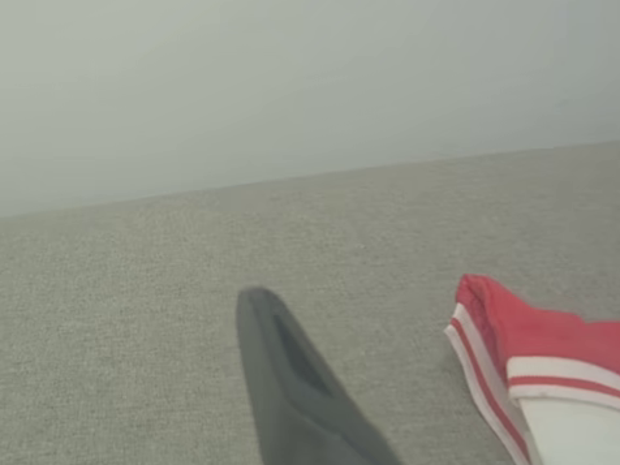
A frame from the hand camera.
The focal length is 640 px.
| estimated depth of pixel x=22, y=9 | 574 mm |
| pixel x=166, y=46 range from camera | 620 mm |
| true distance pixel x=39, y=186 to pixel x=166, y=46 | 203 mm |
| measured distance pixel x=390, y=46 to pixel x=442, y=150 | 129 mm |
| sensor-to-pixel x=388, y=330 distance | 327 mm |
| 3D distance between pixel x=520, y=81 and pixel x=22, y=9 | 495 mm |
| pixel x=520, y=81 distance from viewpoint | 714 mm |
